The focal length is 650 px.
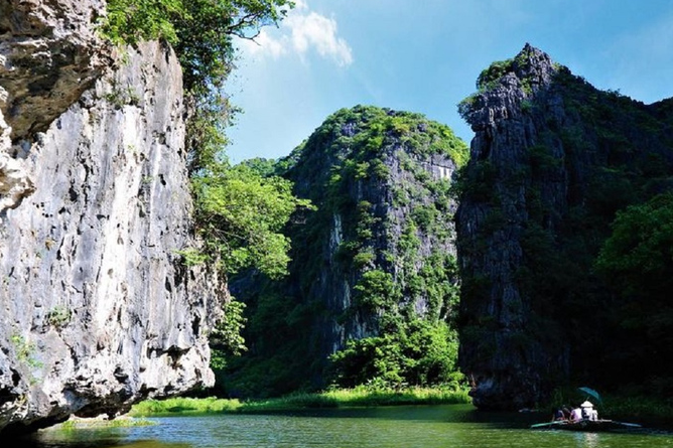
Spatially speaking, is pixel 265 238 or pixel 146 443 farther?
pixel 265 238

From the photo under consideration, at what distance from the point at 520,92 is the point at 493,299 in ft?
64.8

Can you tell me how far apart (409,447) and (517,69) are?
48675 millimetres

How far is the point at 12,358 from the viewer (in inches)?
433

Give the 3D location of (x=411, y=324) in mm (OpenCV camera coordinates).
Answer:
(8398, 11289, 72705)

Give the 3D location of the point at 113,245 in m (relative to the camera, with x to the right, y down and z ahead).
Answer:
(-5.65, 0.54, 16.32)

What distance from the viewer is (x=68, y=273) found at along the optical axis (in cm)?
1446

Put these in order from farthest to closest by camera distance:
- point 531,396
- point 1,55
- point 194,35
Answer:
point 531,396 → point 194,35 → point 1,55

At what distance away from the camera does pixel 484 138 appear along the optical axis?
54.1 meters

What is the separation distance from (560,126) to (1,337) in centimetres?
5511

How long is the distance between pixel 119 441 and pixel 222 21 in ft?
50.4

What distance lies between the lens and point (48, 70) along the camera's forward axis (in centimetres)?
1024

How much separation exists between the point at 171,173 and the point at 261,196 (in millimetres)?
5766

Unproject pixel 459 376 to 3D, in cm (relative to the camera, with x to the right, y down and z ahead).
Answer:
(1264, 1559, 6656)

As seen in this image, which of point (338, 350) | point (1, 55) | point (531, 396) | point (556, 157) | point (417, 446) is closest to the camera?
point (1, 55)

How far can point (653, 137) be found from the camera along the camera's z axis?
204 ft

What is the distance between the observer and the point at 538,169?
53.4m

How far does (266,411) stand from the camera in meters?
52.6

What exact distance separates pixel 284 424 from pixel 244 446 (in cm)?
1280

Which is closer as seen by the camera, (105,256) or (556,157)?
(105,256)

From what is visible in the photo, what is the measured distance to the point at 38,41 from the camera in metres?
9.74

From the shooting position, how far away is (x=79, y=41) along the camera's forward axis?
10203mm

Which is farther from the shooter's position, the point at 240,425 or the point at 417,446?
the point at 240,425
